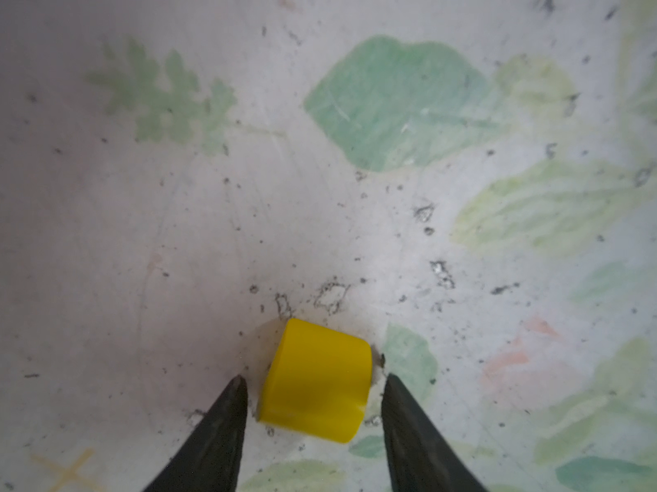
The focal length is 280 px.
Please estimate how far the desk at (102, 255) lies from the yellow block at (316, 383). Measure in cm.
7.2 centimetres.
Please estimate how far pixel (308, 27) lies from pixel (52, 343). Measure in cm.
11.8 centimetres.
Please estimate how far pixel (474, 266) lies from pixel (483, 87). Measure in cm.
4.9 centimetres.
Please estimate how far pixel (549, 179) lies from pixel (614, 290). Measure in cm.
4.9 centimetres.
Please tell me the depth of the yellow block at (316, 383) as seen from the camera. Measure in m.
0.084 metres.
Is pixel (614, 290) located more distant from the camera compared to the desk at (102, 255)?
Yes.
